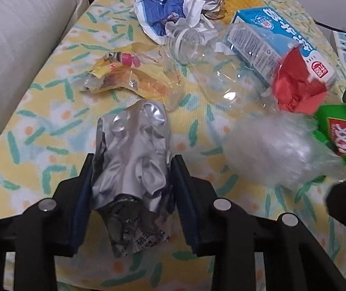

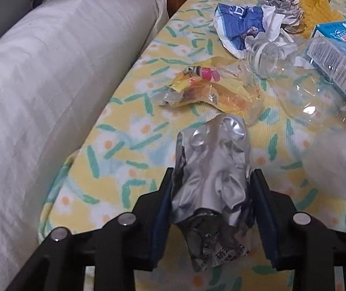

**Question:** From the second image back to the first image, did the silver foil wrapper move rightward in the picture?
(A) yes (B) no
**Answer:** B

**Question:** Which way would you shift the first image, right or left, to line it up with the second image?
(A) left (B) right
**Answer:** B

